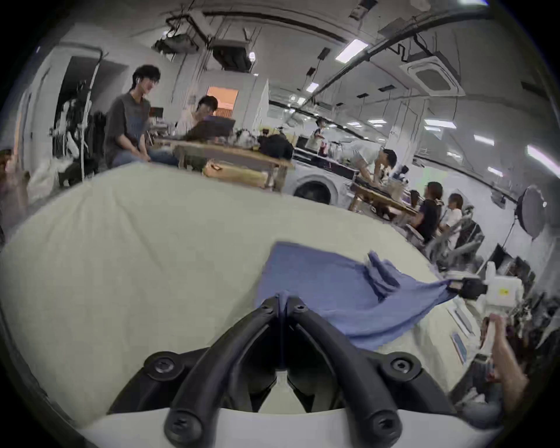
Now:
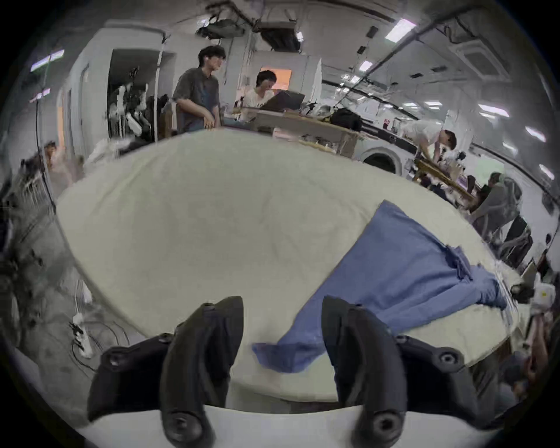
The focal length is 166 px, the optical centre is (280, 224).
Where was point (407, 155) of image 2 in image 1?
[343, 180]
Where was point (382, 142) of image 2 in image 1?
[315, 170]
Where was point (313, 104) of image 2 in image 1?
[241, 132]
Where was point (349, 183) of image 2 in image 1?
[259, 241]
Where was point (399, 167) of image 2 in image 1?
[334, 194]
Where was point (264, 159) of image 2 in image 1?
[158, 217]
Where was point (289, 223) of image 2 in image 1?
[154, 339]
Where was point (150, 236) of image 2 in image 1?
out of view
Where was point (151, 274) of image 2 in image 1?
out of view
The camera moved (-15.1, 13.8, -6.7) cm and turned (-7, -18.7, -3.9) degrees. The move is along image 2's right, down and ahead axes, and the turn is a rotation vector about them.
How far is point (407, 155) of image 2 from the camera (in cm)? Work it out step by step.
Same point in image 1: (343, 180)
Lens distortion: too large to triangulate
Depth by eye ≈ 109.6 cm
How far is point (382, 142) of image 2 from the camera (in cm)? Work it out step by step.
Same point in image 1: (315, 170)
Lens distortion: too large to triangulate
Depth by eye ≈ 110.7 cm
